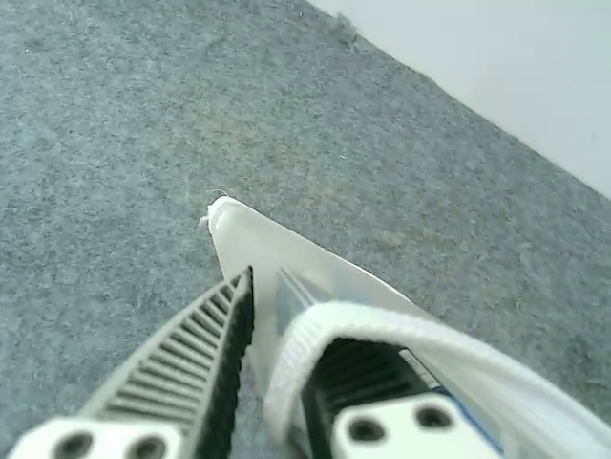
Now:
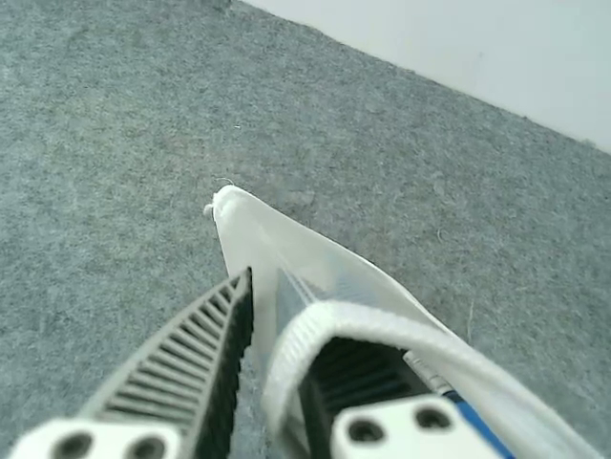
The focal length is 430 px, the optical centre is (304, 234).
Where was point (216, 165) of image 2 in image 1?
[317, 189]
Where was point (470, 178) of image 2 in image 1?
[557, 256]
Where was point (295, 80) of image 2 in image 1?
[403, 124]
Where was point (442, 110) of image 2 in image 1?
[540, 182]
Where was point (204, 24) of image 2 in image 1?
[329, 54]
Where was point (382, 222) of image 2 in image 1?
[464, 279]
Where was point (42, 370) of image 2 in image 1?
[131, 344]
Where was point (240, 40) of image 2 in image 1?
[358, 76]
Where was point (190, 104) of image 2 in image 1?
[303, 126]
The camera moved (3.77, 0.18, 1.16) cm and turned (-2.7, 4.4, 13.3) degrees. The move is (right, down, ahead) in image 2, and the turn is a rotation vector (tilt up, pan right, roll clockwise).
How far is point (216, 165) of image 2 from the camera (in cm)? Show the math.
In image 1: (317, 189)
Lens distortion: small
With the camera's turn undone = (317, 189) rotated by (2.7, -4.4, -13.3) degrees = (271, 171)
Disparity in x = 271 - 216 = 55 px
Pixels from centre = 271 - 304 = -33 px
Depth = (focal length * move right - pixels from centre * move ahead) / disparity = (430 * 3.77 - (-33) * 1.16) / 55 = (1621.1 - (-38.28)) / 55 = 1659.38 / 55 = 30.2 cm
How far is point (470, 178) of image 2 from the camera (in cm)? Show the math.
In image 1: (557, 256)
Lens distortion: small
With the camera's turn undone = (557, 256) rotated by (2.7, -4.4, -13.3) degrees = (511, 183)
Disparity in x = 511 - 470 = 41 px
Pixels from centre = 511 - 304 = 207 px
Depth = (focal length * move right - pixels from centre * move ahead) / disparity = (430 * 3.77 - 207 * 1.16) / 41 = (1621.1 - 240.12) / 41 = 1380.98 / 41 = 33.7 cm
